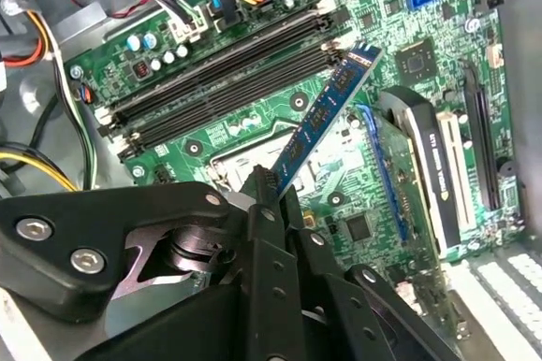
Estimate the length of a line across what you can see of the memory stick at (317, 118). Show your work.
True size ≈ 6.1 cm
Edge pixels: (278, 174), (370, 45)
Size in pixels = sqrt((370 - 278)^2 + (174 - 45)^2) = 158 px
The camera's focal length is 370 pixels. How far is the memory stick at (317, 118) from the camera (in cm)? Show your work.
Depth = focal length * true size / size in pixels = 370 * 6.1 / 158 = 14.3 cm
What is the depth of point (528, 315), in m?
0.230
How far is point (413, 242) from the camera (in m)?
0.243
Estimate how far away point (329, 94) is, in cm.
14.9
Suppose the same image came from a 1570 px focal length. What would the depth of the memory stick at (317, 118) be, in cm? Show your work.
Depth = focal length * true size / size in pixels = 1570 * 6.1 / 158 = 60.6 cm
